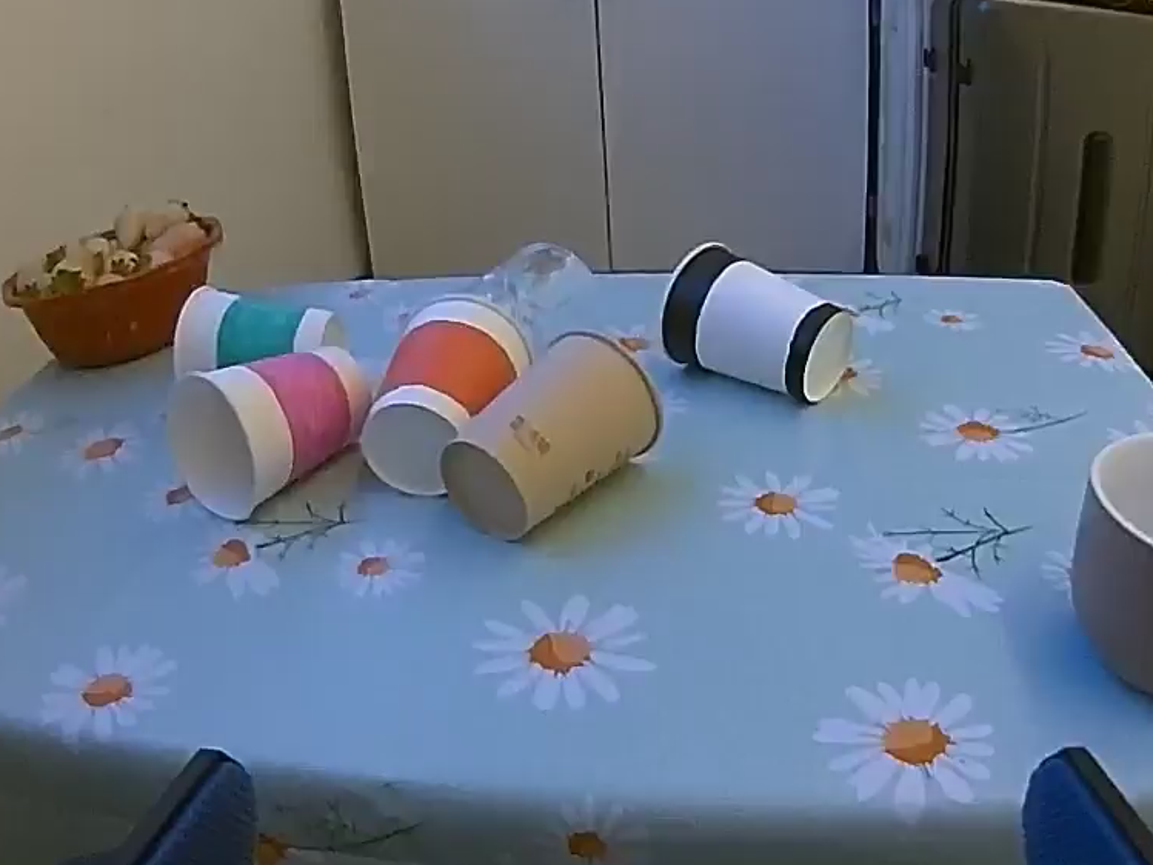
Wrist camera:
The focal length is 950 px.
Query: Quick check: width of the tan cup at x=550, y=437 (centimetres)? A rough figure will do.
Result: 6 cm.
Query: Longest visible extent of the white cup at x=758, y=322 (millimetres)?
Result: 109 mm.
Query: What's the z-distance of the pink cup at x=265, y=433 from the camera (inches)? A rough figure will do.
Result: 16 in.
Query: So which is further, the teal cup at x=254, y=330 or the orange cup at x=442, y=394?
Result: The teal cup.
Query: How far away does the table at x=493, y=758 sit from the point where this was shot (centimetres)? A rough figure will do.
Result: 30 cm.
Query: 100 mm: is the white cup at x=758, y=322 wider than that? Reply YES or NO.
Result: NO.
